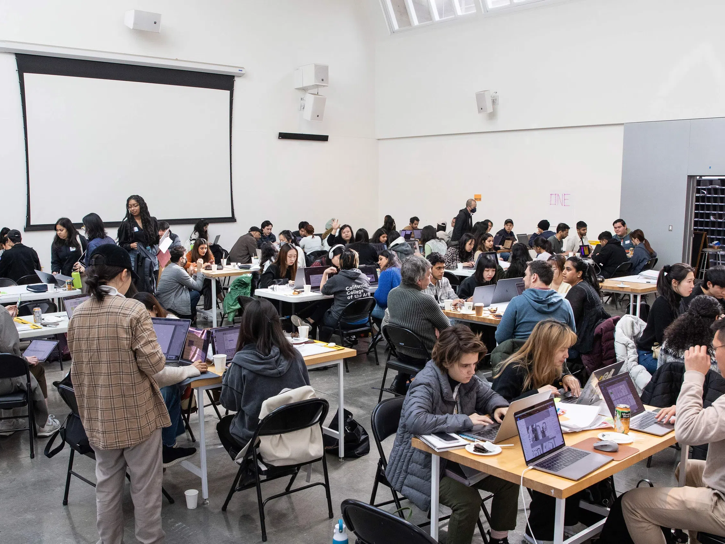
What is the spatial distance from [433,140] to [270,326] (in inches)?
470

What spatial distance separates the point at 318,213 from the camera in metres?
15.5

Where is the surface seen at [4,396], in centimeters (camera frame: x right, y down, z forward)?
(-259, 90, 484)

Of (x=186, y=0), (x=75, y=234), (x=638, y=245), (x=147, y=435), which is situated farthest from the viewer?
(x=186, y=0)

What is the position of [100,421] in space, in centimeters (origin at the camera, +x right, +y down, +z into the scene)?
(-126, 72, 323)

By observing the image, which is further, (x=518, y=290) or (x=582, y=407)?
(x=518, y=290)

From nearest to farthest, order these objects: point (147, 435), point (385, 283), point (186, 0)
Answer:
point (147, 435)
point (385, 283)
point (186, 0)

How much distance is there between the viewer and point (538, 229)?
41.6 feet

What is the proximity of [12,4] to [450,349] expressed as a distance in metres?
10.7

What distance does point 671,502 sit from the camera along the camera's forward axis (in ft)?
9.69

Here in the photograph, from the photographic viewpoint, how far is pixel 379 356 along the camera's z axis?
7.95 metres

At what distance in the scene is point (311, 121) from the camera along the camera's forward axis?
15.1 m

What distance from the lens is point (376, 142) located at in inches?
649

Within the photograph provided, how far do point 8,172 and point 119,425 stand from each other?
9.47m

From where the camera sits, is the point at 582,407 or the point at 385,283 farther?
the point at 385,283

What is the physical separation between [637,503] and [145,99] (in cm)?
1168

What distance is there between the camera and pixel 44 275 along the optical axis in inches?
307

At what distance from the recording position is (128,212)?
7791 mm

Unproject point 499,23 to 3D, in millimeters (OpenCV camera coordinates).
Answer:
(2742, -4973, 13495)

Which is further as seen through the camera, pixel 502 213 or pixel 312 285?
pixel 502 213

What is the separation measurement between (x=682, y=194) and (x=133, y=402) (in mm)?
10788

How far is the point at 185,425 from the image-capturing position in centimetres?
532

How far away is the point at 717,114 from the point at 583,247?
3223 mm
